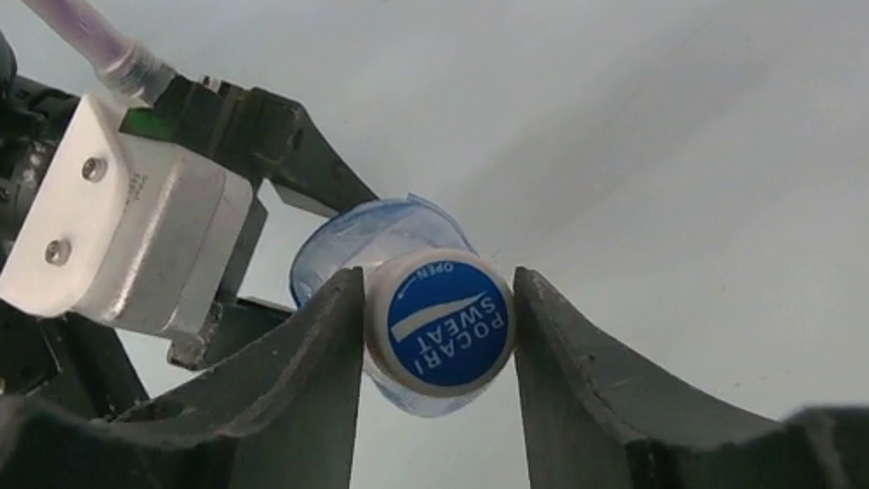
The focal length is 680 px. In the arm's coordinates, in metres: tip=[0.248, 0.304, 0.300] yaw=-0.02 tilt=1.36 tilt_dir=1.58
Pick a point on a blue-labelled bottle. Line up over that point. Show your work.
Blue-labelled bottle: pixel (438, 331)
Where the gripper would land: (506, 449)
Offset right in the image ≈ 0.002 m
Offset up in the image ≈ -0.016 m (measured in the arm's xy plane; from this camera angle, the point appears above the landing spot)
Image right, in the arm's axes = (cos(yaw), sin(yaw)) = (cos(-0.02), sin(-0.02)) = (1.000, -0.020)
Image up, in the arm's axes = (-sin(yaw), cos(yaw)) = (0.020, 1.000)
Move = offset right × image right + offset up × image up = 0.002 × (1.000, -0.020) + (-0.016) × (0.020, 1.000) = (0.002, -0.016) m
Target = tip + move = (0.248, 0.304) + (0.002, -0.016) = (0.250, 0.288) m
Length of the move = √(0.002² + (-0.016)²) = 0.016 m
Lined up before moving (within 0.02 m)? 0.016 < 0.02, so yes
